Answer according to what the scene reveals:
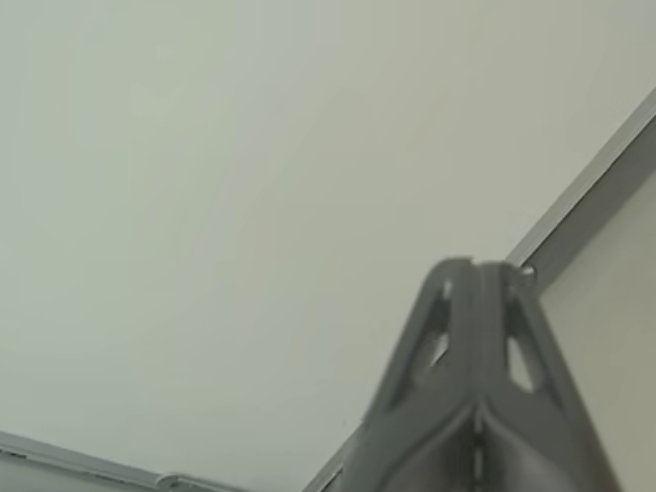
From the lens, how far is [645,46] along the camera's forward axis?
0.661 m

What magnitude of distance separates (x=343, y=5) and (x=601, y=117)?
25.1cm

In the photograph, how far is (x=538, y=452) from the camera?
0.074 meters

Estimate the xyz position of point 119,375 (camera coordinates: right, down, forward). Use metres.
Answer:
(-0.207, 0.131, 0.872)

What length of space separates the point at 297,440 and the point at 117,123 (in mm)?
433

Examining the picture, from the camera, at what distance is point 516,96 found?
689mm

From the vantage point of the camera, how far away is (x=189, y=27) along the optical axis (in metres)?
0.647

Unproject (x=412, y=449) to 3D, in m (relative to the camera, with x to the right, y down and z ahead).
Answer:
(0.008, 0.019, 0.077)

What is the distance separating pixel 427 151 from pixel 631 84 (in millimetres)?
188

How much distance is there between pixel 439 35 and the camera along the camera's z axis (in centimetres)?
65.5

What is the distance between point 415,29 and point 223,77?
16.0 cm

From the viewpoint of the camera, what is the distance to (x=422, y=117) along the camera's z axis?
700 mm

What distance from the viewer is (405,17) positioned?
25.34 inches

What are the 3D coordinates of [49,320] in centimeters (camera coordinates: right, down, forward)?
(-25.9, 7.0, 82.2)

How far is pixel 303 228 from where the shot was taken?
0.769 meters

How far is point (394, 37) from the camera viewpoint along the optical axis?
2.148ft

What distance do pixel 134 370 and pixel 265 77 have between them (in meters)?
0.354

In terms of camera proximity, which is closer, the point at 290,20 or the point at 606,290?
the point at 290,20

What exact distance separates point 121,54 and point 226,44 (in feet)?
0.265
